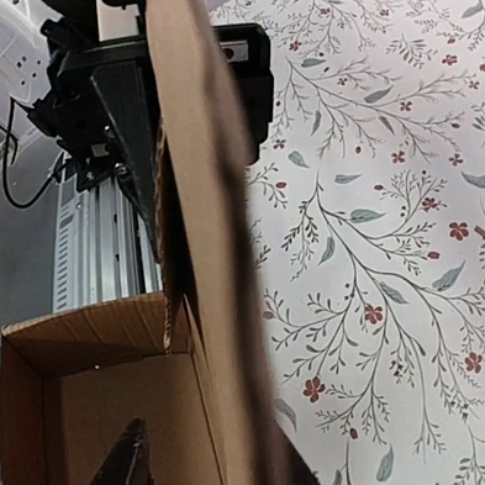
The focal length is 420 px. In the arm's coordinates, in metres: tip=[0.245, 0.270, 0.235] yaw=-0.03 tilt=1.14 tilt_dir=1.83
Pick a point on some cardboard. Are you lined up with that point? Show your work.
Cardboard: at (59, 412)
Where the gripper would land if lowered straight down: (373, 448)
Gap right in the picture ≈ -0.137 m
Gap up in the picture ≈ 0.025 m
Picture right, in the arm's axes = (cos(yaw), sin(yaw)) = (cos(-0.03), sin(-0.03)) = (1.000, -0.030)
Picture up, in the arm's axes = (-sin(yaw), cos(yaw)) = (0.030, 1.000)
Move = gap right · picture right + gap up · picture up = -0.137 · (1.000, -0.030) + 0.025 · (0.030, 1.000) = (-0.136, 0.029) m
Goal = tip + move = (0.245, 0.270) + (-0.136, 0.029) = (0.109, 0.299) m
Distance to move = √((-0.136)² + 0.029²) = 0.139 m
Lined up (within 0.02 m)? 0.139 ≥ 0.02, so no
